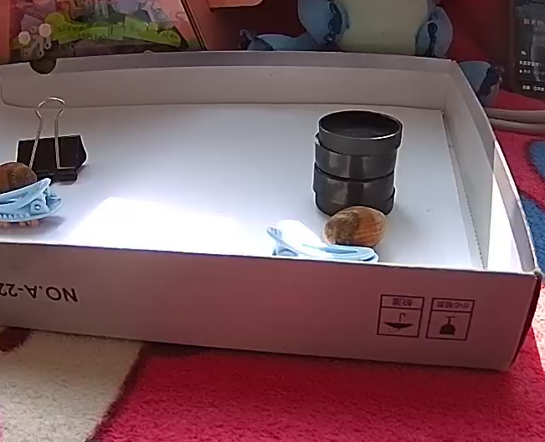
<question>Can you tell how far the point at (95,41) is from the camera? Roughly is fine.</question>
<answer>0.39 m</answer>
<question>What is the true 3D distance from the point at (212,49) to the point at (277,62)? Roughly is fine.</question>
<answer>0.05 m</answer>
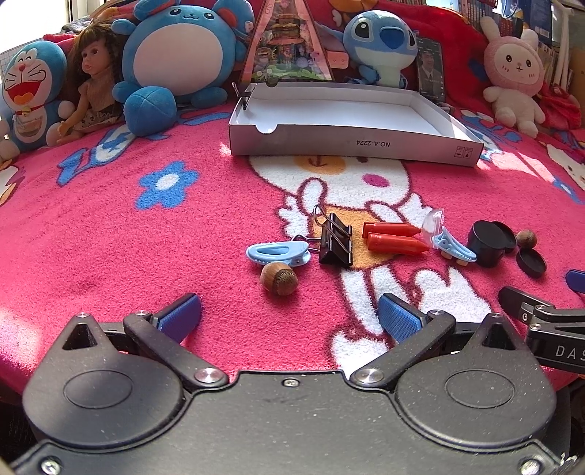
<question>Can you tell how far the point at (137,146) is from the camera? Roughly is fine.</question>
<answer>0.30 m</answer>
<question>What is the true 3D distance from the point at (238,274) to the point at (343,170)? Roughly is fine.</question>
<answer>0.15 m</answer>
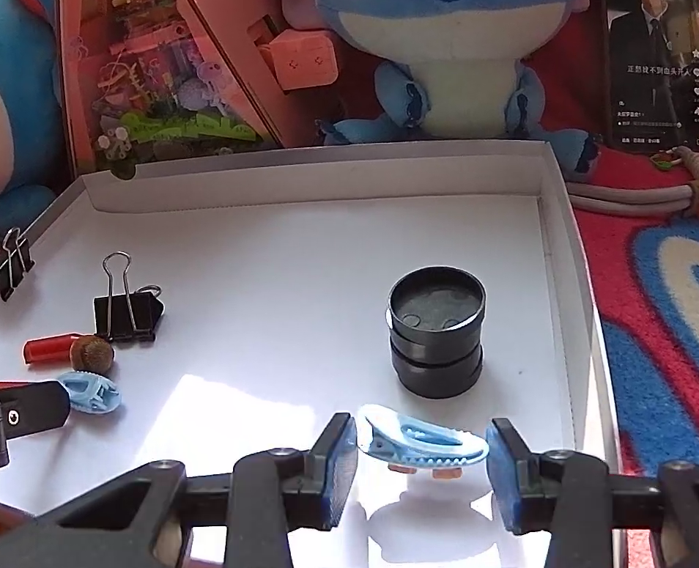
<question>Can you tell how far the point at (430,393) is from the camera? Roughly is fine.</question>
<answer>0.19 m</answer>
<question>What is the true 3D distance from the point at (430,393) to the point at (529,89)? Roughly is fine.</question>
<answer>0.19 m</answer>
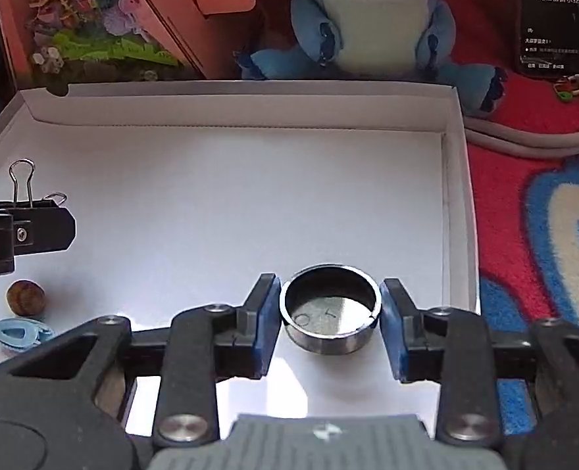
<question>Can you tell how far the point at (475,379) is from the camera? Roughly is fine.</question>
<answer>0.07 m</answer>
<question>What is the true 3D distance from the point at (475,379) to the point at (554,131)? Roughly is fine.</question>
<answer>0.24 m</answer>
